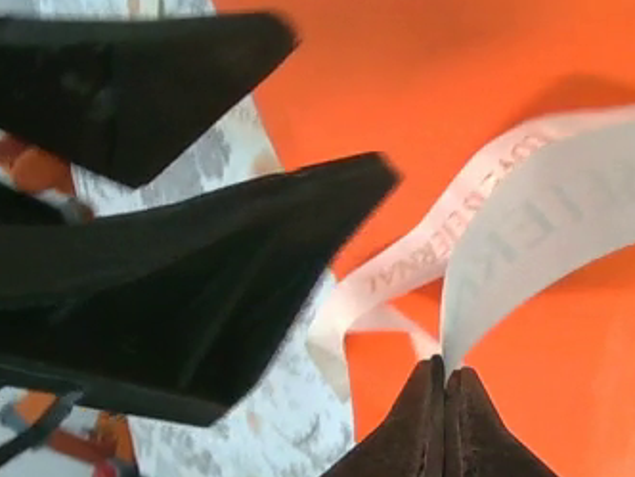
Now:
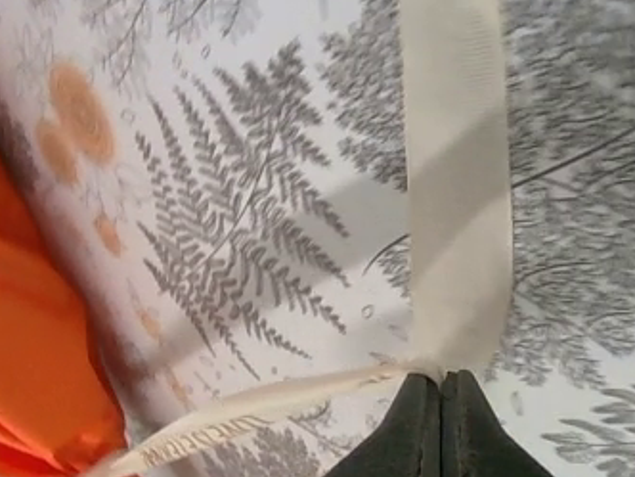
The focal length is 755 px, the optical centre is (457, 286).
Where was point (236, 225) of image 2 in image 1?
out of view
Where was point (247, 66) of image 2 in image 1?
out of view
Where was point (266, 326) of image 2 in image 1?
out of view
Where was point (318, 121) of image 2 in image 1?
out of view
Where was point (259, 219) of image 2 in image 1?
out of view
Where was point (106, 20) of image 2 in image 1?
out of view
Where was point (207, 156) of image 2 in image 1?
out of view
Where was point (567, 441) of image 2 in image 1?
out of view
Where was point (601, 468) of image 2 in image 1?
out of view
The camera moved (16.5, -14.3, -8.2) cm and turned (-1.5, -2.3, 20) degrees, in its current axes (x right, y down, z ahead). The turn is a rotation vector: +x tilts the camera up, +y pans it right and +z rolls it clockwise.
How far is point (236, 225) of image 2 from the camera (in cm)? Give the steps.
Match in image 1: out of view, so can't triangulate
Depth by eye: about 24.9 cm
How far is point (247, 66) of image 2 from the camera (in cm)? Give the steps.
Match in image 1: out of view, so can't triangulate
Depth by eye: about 20.6 cm
